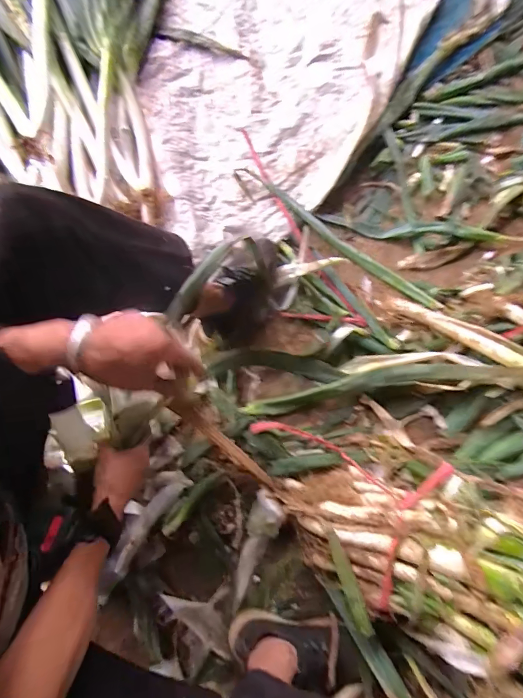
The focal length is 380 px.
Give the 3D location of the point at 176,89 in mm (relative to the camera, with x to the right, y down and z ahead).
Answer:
(-199, -611, 904)

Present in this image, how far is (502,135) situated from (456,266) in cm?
35.8

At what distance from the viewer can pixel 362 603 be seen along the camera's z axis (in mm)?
608

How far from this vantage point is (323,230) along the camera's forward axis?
858 millimetres

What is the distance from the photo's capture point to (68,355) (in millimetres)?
329

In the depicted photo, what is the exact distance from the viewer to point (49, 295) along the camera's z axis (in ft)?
1.439

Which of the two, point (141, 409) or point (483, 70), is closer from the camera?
point (141, 409)

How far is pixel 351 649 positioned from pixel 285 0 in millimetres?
1430

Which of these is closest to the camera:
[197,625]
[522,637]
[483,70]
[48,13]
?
[522,637]

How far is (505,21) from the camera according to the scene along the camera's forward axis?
3.286 ft

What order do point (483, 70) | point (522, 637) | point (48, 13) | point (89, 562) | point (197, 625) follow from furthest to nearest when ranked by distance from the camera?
point (483, 70)
point (48, 13)
point (197, 625)
point (522, 637)
point (89, 562)

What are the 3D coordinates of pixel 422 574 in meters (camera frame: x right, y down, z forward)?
(0.246, 0.343, 0.587)

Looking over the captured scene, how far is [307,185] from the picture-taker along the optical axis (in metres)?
0.878

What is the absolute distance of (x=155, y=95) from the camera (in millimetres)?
893

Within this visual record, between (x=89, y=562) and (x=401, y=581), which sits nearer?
(x=89, y=562)

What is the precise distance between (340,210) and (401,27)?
52.5cm

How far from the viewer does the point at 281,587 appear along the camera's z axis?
71.4cm

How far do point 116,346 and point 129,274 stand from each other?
0.209 m

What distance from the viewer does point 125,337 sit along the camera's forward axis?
352mm

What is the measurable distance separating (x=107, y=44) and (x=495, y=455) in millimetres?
1162

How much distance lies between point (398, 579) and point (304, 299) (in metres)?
0.524

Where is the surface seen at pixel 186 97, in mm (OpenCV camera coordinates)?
(-176, -589, 901)

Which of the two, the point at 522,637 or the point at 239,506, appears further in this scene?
the point at 239,506
